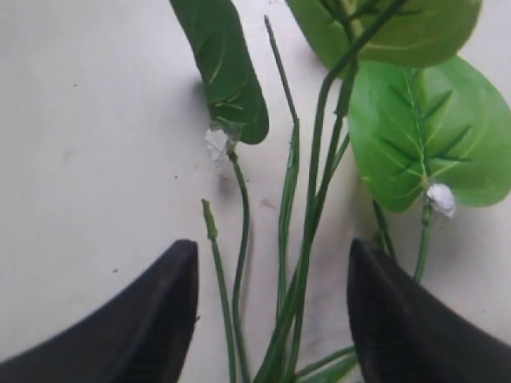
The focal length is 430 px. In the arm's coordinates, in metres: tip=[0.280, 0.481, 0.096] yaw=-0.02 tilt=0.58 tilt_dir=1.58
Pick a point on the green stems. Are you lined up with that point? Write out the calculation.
Green stems: pixel (300, 251)
Going straight down, the gripper lands at: (275, 261)
Gap right in the picture ~ 0.013 m
Gap up in the picture ~ 0.005 m
Picture right, in the arm's axes = (cos(yaw), sin(yaw)) = (cos(-0.02), sin(-0.02)) = (1.000, -0.020)
Picture up, in the arm's axes = (-sin(yaw), cos(yaw)) = (0.020, 1.000)
Move = gap right * picture right + gap up * picture up = 0.013 * (1.000, -0.020) + 0.005 * (0.020, 1.000) = (0.013, 0.005) m
Target = tip + move = (0.280, 0.481) + (0.013, 0.005) = (0.293, 0.486) m
Distance to move = sqrt(0.013**2 + 0.005**2) = 0.014 m
Lined up (within 0.02 m)? 0.014 < 0.02, so yes
